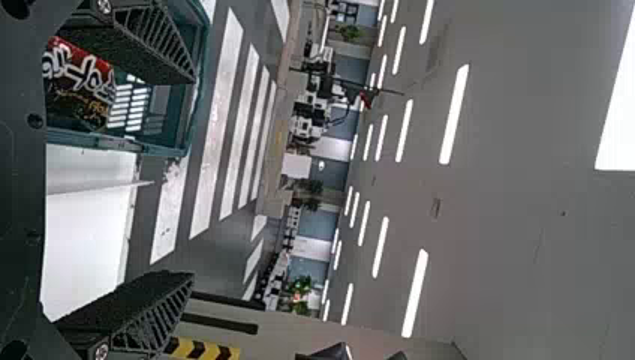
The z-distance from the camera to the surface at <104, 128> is 0.45 meters.
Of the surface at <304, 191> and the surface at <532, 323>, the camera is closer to the surface at <532, 323>.
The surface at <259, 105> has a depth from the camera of 5.19 meters.
